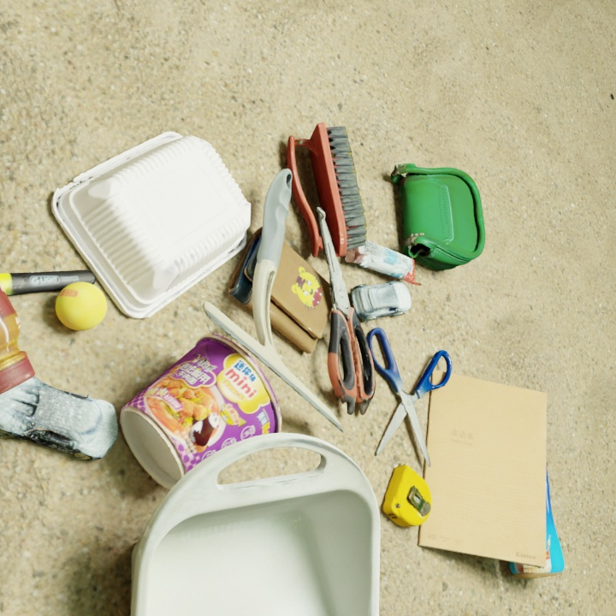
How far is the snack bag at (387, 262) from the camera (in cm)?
92.2
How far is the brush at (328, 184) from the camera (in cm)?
87.4
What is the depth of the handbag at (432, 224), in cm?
98.9
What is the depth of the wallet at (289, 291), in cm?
81.1
